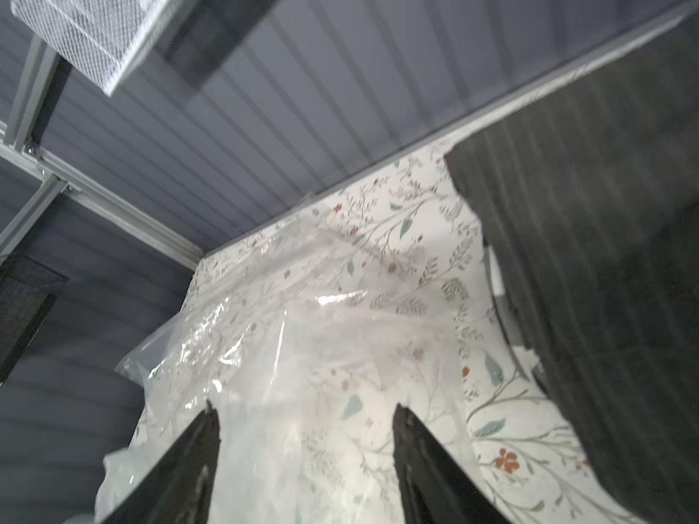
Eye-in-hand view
Forward gap along the tool axis between gripper tips and the shirt at <628, 228> in millimeters? Leave out the unit.
78
To get the tool pointing straight at the shirt at <628, 228>, which way do I go and by how much in millimeters?
right: 161 and up: 33
